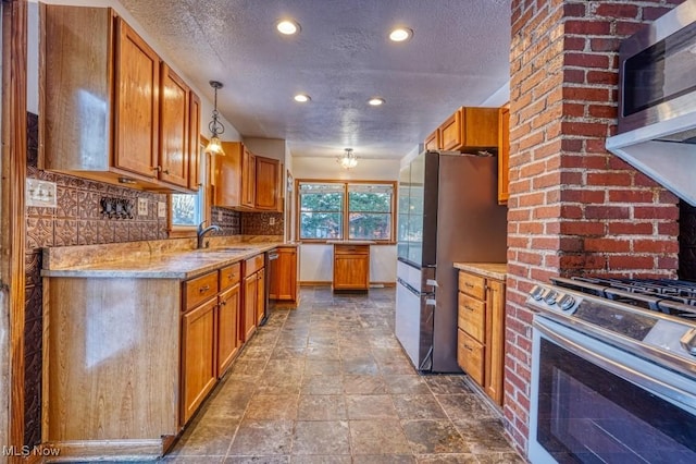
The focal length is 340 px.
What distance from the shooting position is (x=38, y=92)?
1.49 m

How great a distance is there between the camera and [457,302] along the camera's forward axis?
2.53 meters

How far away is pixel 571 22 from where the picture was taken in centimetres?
139

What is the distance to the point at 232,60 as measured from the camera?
108 inches

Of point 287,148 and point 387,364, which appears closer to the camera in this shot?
point 387,364

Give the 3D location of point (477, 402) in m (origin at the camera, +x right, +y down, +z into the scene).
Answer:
(0.82, 1.07, 2.15)

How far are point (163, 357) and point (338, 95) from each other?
2.80 metres

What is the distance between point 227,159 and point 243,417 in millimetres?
2768

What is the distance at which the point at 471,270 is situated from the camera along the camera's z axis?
226 cm

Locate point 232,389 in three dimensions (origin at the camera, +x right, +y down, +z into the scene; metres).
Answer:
(-0.76, 1.04, 2.26)

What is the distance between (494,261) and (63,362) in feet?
8.46

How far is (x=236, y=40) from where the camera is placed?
2443mm

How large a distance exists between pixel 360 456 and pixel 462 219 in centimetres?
164

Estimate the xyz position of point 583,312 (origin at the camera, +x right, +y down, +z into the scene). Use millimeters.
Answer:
(739, 251, 1078)

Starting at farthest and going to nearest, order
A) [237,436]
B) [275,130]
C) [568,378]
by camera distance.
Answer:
[275,130], [237,436], [568,378]

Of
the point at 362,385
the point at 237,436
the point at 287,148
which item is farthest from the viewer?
the point at 287,148

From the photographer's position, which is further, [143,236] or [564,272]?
[143,236]

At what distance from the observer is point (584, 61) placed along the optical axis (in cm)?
139

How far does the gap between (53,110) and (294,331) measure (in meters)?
2.64

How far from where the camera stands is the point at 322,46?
251 centimetres

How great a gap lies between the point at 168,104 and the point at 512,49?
197 cm

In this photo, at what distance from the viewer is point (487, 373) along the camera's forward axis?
207cm

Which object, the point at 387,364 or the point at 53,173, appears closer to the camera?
the point at 53,173
